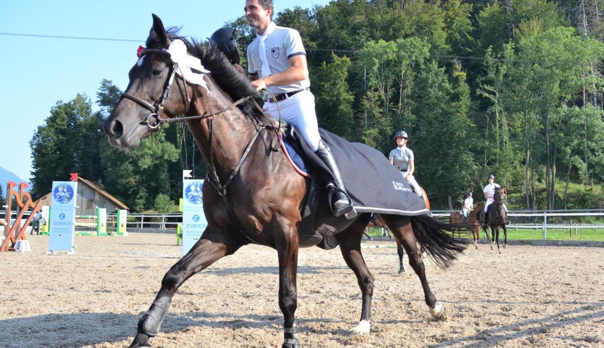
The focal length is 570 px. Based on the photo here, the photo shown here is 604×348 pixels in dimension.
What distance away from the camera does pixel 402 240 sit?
6867mm

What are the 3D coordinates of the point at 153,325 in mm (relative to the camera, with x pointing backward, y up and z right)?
(-4441, -1185, -1167)

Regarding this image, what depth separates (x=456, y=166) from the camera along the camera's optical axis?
57594 millimetres

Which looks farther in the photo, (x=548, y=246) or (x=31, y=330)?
(x=548, y=246)

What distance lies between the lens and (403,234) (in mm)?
6883

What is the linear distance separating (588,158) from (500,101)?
10226mm

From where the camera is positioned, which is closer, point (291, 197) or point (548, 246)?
point (291, 197)

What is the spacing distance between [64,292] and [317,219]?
510 cm

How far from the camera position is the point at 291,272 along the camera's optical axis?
4848mm

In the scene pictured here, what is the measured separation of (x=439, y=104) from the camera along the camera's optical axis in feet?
203

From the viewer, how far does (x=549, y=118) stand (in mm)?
55062

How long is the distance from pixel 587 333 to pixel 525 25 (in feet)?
266

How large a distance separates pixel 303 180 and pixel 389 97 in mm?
66768

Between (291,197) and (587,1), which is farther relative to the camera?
(587,1)

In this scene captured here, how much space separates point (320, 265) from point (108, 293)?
6.43m

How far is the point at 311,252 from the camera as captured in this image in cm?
2047

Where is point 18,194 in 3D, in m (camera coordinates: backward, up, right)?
(-18.92, -0.69, -9.45)

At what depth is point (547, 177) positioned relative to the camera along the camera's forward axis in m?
54.6

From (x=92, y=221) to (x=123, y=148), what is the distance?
4936 centimetres

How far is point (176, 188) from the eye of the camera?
72.7 m

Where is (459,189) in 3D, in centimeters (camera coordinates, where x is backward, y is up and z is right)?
(-5728, -161, 1587)

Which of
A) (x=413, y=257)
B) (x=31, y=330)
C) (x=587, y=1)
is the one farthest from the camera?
(x=587, y=1)

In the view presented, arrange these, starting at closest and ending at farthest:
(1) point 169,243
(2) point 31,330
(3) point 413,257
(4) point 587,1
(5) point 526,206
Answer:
(2) point 31,330 → (3) point 413,257 → (1) point 169,243 → (5) point 526,206 → (4) point 587,1
